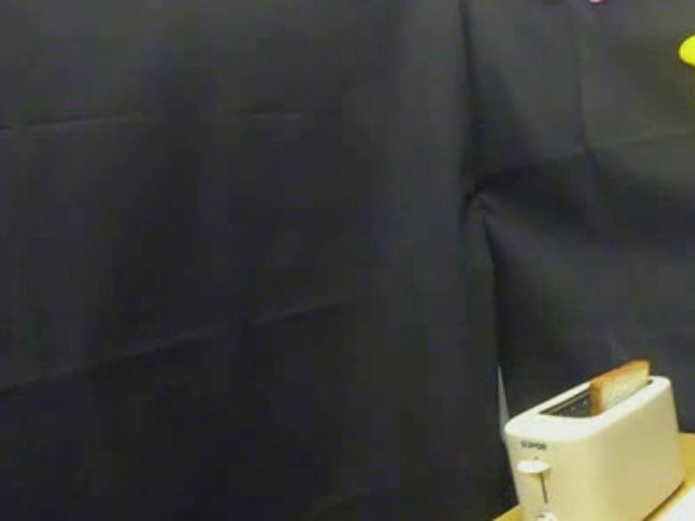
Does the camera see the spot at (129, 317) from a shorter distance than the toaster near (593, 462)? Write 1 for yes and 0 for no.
0
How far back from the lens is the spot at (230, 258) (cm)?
86 centimeters from the camera.
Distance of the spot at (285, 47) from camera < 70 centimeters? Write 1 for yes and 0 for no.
0
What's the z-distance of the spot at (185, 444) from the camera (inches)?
I'd estimate 31 inches.
